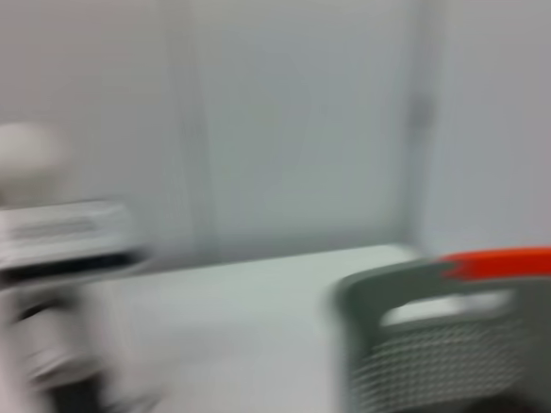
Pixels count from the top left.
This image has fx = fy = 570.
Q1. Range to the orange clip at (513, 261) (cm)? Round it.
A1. 48 cm.

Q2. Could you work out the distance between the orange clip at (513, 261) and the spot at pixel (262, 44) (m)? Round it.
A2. 0.39 m.

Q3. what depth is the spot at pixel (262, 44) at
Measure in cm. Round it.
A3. 69 cm.

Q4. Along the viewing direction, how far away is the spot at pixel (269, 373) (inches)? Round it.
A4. 24 in.

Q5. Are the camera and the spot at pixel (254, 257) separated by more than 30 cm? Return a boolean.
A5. True

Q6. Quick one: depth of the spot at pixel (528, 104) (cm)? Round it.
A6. 55 cm.

